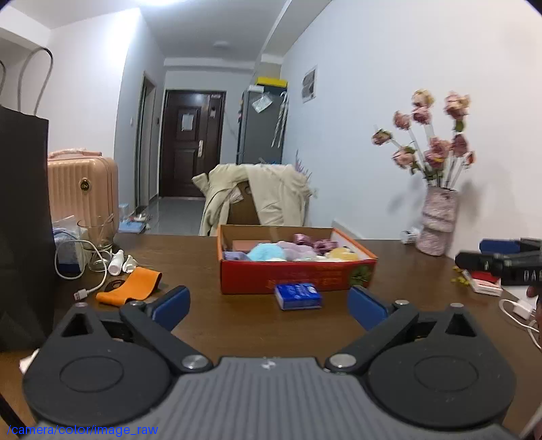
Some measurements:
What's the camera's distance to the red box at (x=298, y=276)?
471 mm.
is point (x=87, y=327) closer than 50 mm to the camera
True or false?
False.
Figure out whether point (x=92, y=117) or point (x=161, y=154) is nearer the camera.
Point (x=92, y=117).
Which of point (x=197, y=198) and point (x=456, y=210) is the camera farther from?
Point (x=197, y=198).
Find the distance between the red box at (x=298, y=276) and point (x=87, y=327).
423 mm.
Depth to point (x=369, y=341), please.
69 mm.
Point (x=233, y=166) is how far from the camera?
1253 mm.
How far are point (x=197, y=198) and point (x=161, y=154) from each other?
1123 mm.
